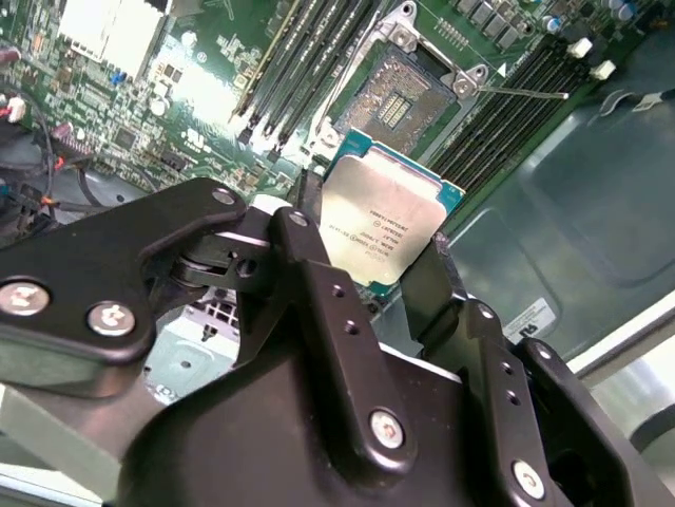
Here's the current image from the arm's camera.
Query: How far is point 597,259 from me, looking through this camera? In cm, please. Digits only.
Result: 19.3
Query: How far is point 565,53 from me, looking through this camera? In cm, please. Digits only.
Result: 23.3
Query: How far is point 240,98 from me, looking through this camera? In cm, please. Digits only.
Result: 25.3
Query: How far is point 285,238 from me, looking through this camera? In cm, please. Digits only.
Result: 10.1
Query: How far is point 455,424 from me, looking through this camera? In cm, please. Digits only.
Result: 8.0
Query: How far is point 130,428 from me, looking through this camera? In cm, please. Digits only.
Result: 5.8
